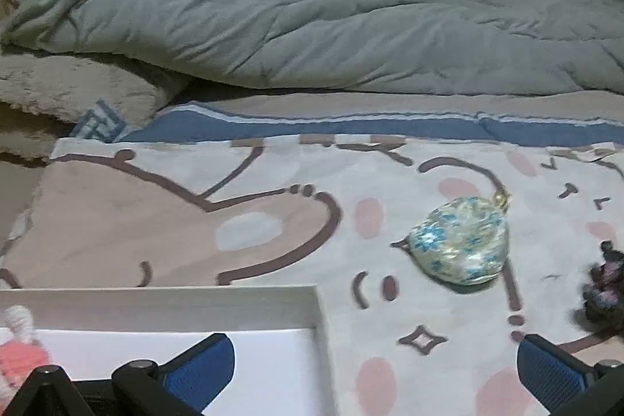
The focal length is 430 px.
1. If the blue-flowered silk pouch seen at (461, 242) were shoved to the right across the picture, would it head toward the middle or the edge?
the edge
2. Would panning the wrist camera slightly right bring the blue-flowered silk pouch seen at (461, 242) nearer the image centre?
yes
